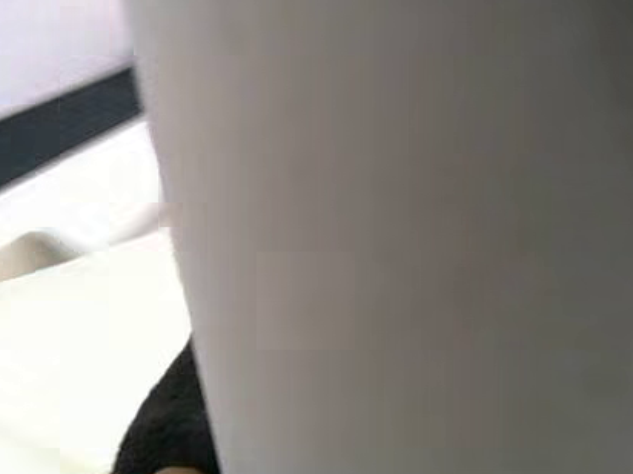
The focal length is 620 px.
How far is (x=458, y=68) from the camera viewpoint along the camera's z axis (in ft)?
0.14

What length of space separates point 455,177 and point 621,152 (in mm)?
12

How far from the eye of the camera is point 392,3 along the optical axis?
41 mm

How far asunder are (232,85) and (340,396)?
0.03 meters

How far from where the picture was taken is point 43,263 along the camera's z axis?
1.111 feet

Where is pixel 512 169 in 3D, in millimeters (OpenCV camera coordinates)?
(14, -5, 44)

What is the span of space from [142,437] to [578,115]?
57 millimetres

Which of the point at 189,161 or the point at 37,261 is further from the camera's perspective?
the point at 37,261

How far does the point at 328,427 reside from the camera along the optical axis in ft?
0.20

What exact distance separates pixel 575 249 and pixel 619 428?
2.0 centimetres

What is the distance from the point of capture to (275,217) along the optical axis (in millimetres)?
51

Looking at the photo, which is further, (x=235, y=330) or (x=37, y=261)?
(x=37, y=261)

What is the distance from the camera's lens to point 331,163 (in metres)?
0.05

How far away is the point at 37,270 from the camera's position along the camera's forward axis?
0.34 meters

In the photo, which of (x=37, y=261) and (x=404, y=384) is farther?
(x=37, y=261)

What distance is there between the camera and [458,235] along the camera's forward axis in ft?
0.16

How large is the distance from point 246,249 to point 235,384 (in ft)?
0.06

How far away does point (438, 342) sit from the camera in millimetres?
53

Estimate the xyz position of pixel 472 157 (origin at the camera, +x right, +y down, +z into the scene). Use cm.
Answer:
(1.1, -0.6, 4.4)

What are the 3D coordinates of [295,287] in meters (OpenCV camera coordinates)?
(-0.002, 0.004, 0.053)
